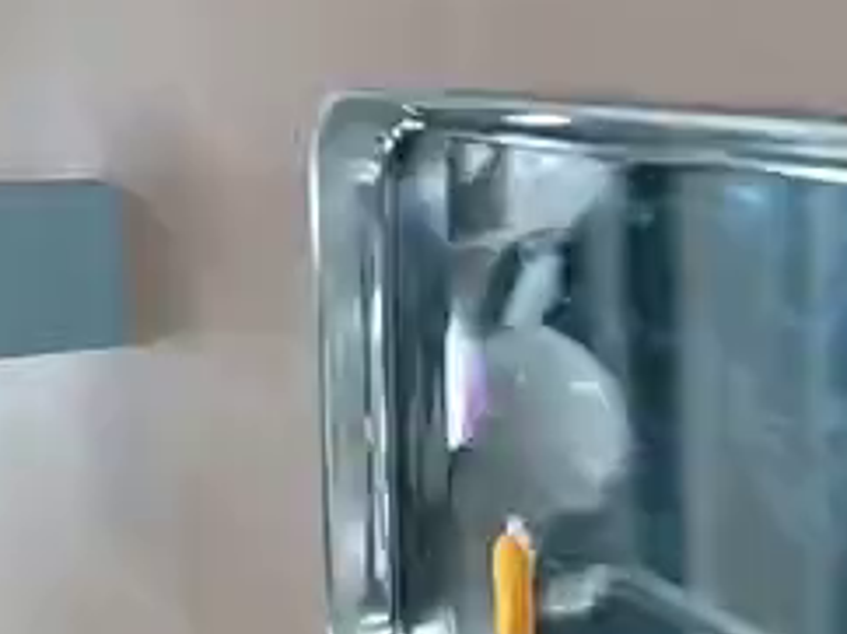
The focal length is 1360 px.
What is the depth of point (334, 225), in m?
0.422
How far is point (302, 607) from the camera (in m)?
0.543
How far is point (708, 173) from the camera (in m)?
0.290
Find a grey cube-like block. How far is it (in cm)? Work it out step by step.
Location: (29, 246)
Opposite edges: (28, 183), (35, 351)
Size in pixels = sqrt((35 - 28)^2 + (351 - 183)^2) = 168 px
True size ≈ 8.9 cm
Distance = focal length * true size / size in pixels = 1360 * 8.9 / 168 = 72.0 cm
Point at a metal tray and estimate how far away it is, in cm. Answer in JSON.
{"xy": [684, 341], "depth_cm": 30.5}
